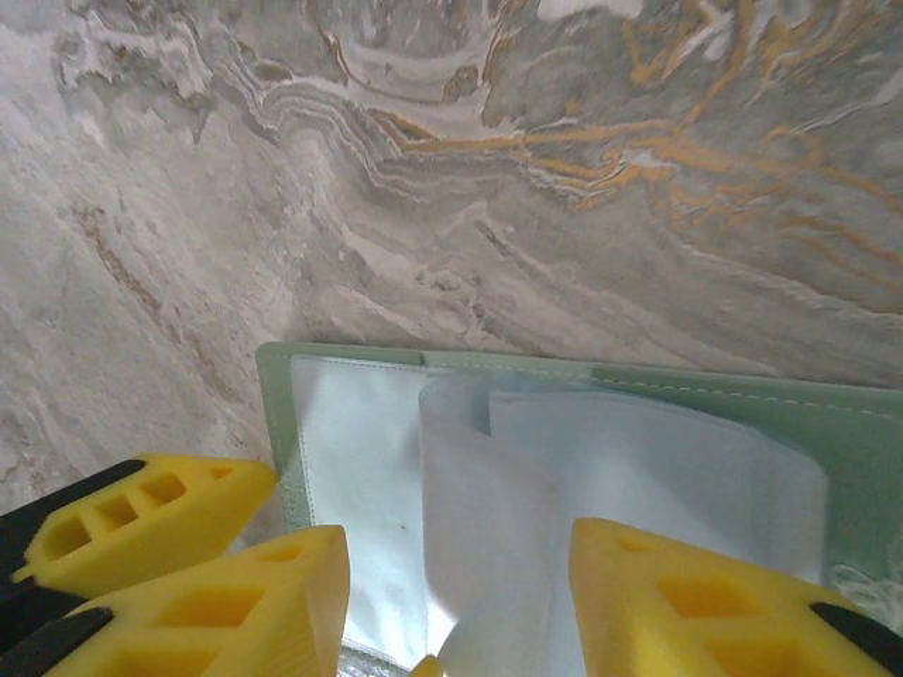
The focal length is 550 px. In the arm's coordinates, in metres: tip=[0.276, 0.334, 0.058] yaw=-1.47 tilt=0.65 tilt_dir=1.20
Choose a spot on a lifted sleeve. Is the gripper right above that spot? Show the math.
Lifted sleeve: at (480, 480)
Spot straight below the gripper: (551, 473)
Offset right in the image ≈ -0.019 m
Offset up in the image ≈ -0.005 m
Image right, in the arm's axes = (cos(yaw), sin(yaw)) = (cos(-1.47), sin(-1.47)) = (0.101, -0.995)
Image up, in the arm's axes = (-sin(yaw), cos(yaw)) = (0.995, 0.101)
Move = offset right * image right + offset up * image up = -0.019 * (0.101, -0.995) + (-0.005) * (0.995, 0.101) = (-0.007, 0.018) m
Target = tip + move = (0.276, 0.334) + (-0.007, 0.018) = (0.269, 0.352) m
Length of the move = sqrt((-0.007)^2 + 0.018^2) = 0.019 m
Lined up (within 0.02 m)? 0.019 < 0.02, so yes
